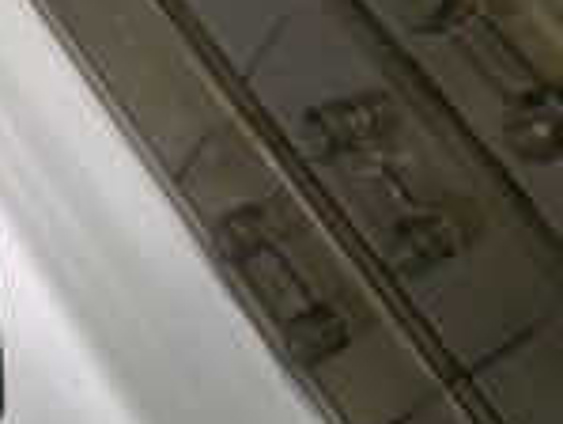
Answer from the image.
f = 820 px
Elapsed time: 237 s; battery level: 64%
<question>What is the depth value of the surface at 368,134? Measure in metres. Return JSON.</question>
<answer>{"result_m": 0.149}</answer>
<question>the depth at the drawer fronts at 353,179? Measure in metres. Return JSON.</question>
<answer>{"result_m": 0.151}</answer>
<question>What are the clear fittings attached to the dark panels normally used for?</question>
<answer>Pulling drawers open</answer>
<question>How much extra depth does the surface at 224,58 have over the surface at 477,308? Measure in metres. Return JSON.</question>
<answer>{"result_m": 0.023}</answer>
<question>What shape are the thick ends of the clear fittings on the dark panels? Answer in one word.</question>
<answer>Round</answer>
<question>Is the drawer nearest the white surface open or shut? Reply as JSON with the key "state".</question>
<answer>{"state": "shut"}</answer>
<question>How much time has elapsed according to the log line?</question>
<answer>The elapsed time is 237 seconds.</answer>
